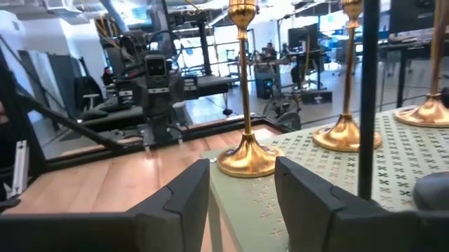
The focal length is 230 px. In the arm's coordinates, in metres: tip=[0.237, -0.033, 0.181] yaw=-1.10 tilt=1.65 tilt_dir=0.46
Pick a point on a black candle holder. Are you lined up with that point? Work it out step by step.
Black candle holder: pixel (365, 98)
Going straight down, the gripper lands: below the image
Error right in the image ≈ 0.050 m
Error up in the image ≈ -0.009 m, after correcting for the viewing angle (in raw pixels, the point is above the landing spot)
Image right, in the arm's axes = (cos(yaw), sin(yaw)) = (cos(-1.10), sin(-1.10)) = (0.454, -0.891)
Image up, in the arm's axes = (-sin(yaw), cos(yaw)) = (0.891, 0.454)
Move = error right × image right + error up × image up = 0.050 × (0.454, -0.891) + (-0.009) × (0.891, 0.454) = (0.015, -0.049) m
Target = tip + move = (0.237, -0.033) + (0.015, -0.049) = (0.252, -0.082) m
Distance to move = √(0.015² + (-0.049)²) = 0.051 m
Lined up (within 0.02 m)? 0.051 ≥ 0.02, so no
